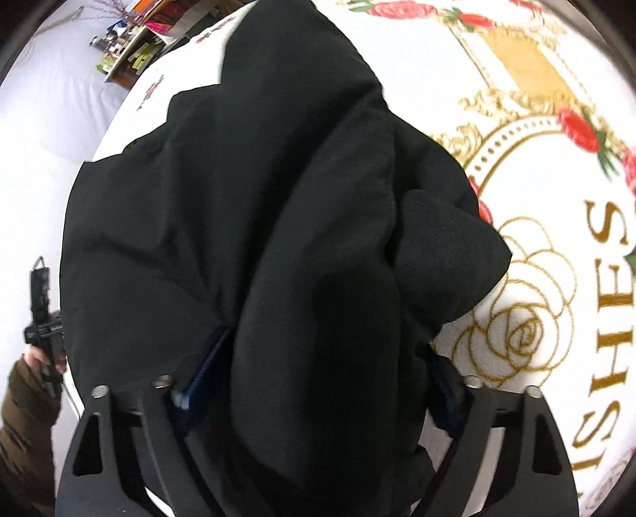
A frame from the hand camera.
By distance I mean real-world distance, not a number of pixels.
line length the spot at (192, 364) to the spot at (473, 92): 24.8 cm.
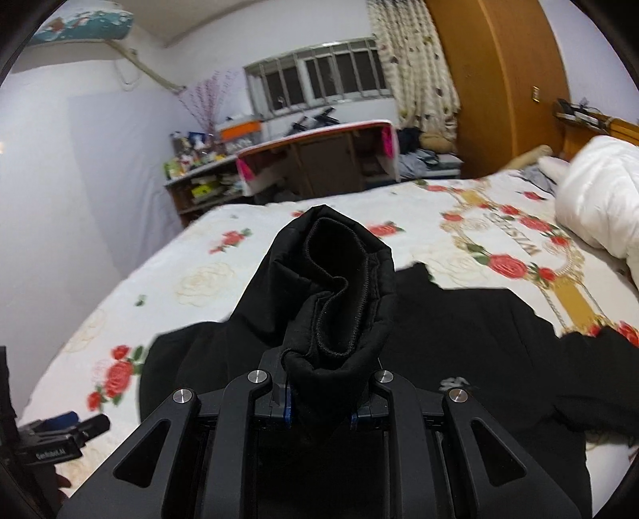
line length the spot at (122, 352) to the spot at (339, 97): 195.5 cm.
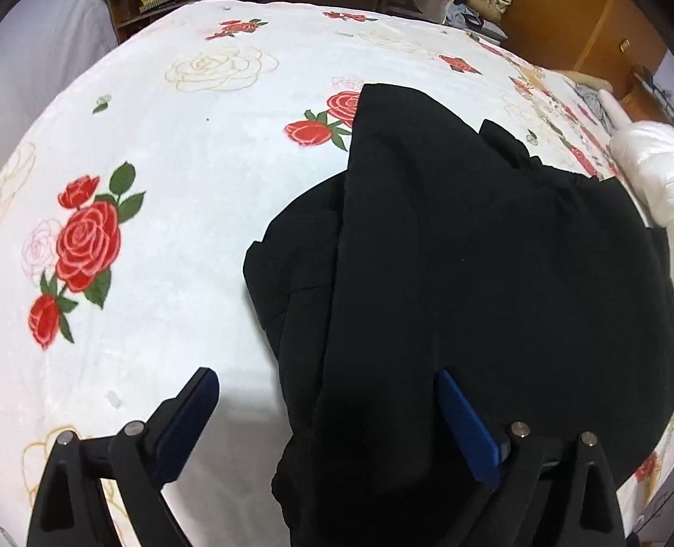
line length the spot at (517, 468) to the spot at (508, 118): 54.0 cm.
